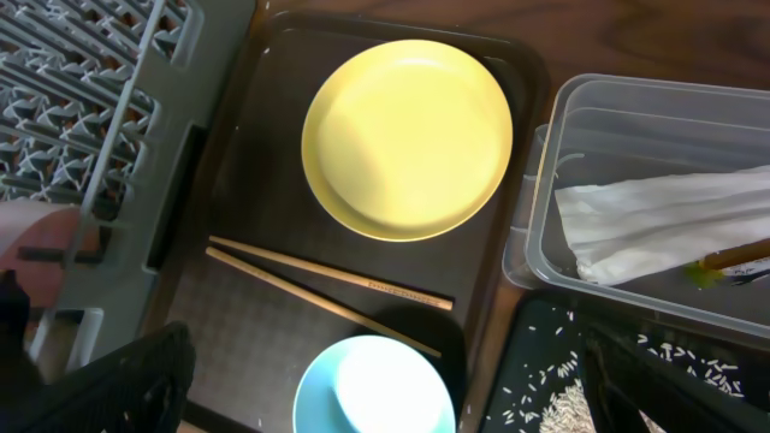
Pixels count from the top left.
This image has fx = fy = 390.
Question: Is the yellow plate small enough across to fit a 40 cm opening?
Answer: yes

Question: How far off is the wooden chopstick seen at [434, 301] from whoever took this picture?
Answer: 32.9 cm

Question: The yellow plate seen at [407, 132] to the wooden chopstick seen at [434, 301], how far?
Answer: 15.4 cm

